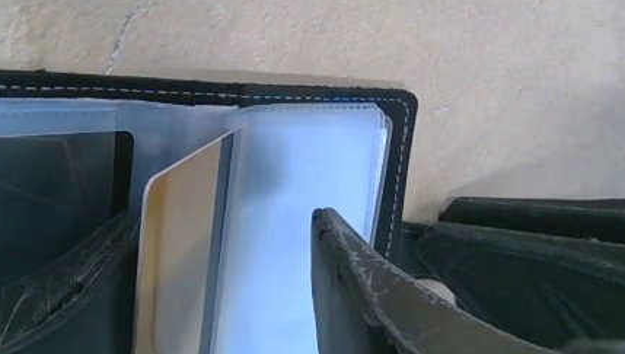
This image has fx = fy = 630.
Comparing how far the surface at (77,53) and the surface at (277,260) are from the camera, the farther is the surface at (277,260).
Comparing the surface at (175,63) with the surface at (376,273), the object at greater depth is the surface at (175,63).
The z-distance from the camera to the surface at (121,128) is 6 inches.
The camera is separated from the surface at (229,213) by 6 inches.
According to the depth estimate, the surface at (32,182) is 5 inches from the camera.
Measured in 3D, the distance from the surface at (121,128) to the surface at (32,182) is 1 inch.
